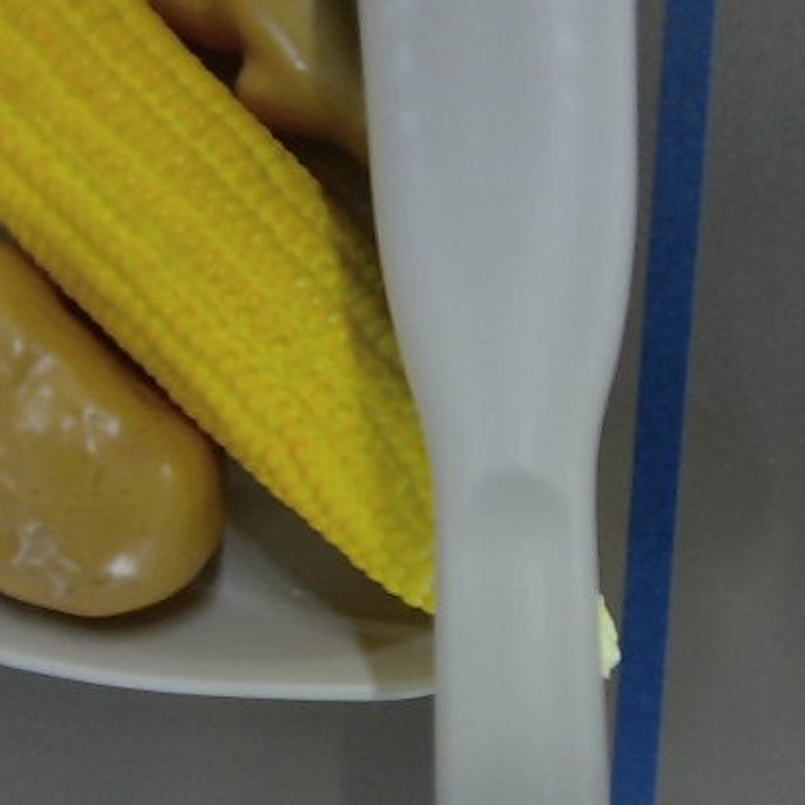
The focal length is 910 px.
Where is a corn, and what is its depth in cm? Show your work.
Position in the image: (70, 109)
Endpoints: (121, 346), (305, 169)
Span in pixels = sqrt((305 - 121)^2 + (346 - 169)^2) = 255 px
Real span ≈ 4.7 cm
Depth = focal length * real span / span in pixels = 910 * 4.7 / 255 = 16.8 cm
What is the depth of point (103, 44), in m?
0.161
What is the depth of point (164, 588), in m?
0.176
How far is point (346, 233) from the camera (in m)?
0.164
